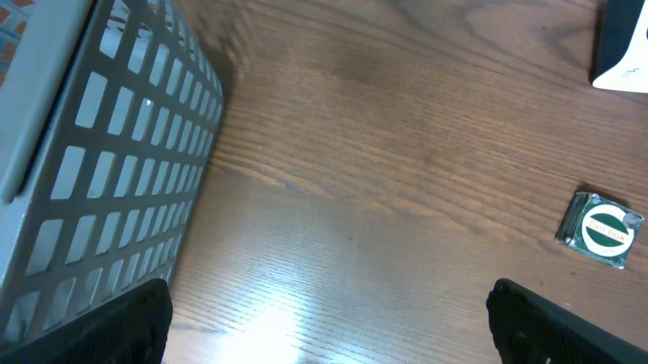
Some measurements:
the green-and-white round label at pixel (609, 237) left/right of gripper	Right
the grey slatted basket at pixel (106, 166) side relative to gripper (left/right)	Left
the green-and-white round label at pixel (609, 237) offset from the fingertips along pointing direction	22.0 cm
depth reading for the grey slatted basket at pixel (106, 166)	18.4 cm
